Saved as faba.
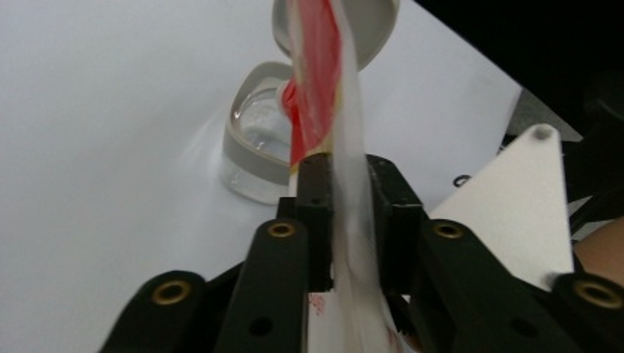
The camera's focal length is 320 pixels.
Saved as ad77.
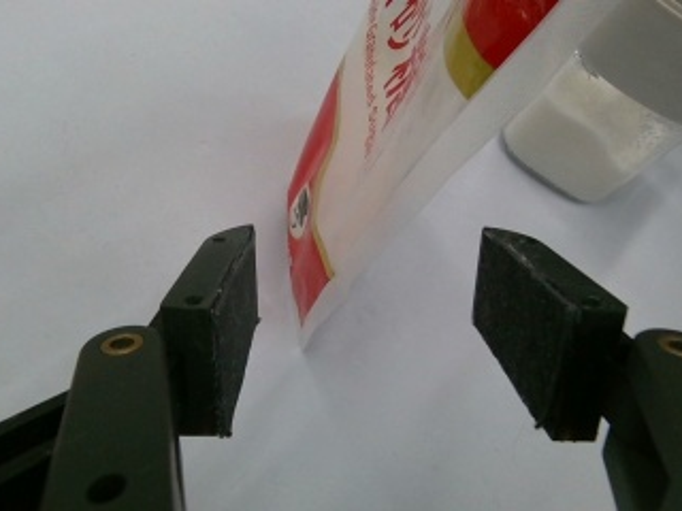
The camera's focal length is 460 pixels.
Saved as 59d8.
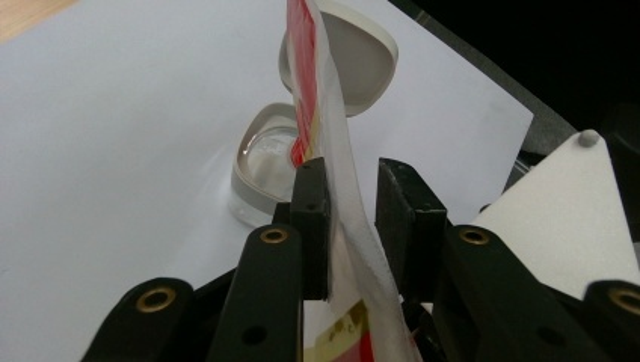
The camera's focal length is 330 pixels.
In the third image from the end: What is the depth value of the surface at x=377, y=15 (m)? 0.187 metres
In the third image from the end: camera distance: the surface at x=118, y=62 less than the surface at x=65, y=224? nope
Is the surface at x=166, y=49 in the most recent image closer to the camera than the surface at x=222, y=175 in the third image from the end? nope
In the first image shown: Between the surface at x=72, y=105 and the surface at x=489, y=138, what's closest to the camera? the surface at x=72, y=105
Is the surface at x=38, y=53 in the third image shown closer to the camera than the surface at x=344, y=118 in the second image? nope
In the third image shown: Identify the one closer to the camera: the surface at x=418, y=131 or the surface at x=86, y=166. the surface at x=86, y=166
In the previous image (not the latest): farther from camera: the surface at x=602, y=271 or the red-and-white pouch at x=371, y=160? the surface at x=602, y=271
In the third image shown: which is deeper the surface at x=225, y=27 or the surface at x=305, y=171 the surface at x=225, y=27
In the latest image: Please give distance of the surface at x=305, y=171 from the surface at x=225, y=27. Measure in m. 0.339 metres
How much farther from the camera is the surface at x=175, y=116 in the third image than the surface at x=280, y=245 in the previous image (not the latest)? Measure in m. 0.113 metres
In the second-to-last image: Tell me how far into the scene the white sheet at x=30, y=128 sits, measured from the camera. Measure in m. 0.204 metres
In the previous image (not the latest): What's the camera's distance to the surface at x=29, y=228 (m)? 0.183 metres
